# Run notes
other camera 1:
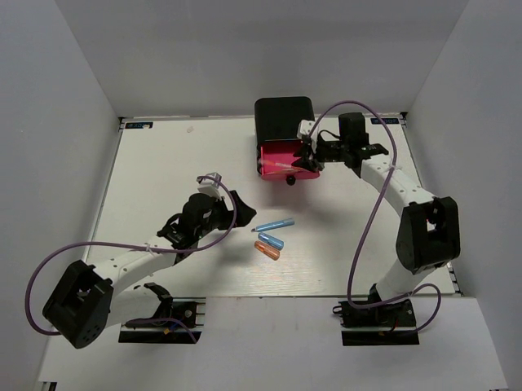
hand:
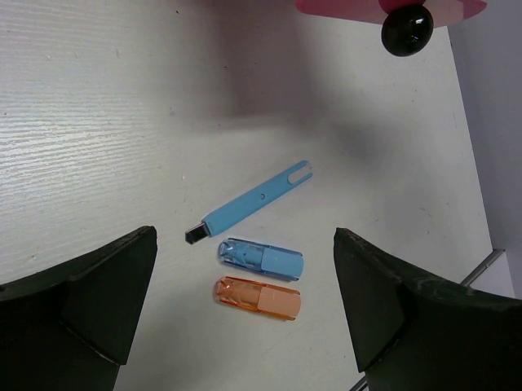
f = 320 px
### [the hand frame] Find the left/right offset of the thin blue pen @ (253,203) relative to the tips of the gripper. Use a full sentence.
The side offset from the fingertips to the thin blue pen @ (253,203) works out to 0.3 centimetres to the right.

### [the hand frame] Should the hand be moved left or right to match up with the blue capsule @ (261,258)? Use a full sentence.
Measured against the claw, the blue capsule @ (261,258) lies right.

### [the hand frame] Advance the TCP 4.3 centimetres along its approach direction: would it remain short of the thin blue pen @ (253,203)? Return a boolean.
True

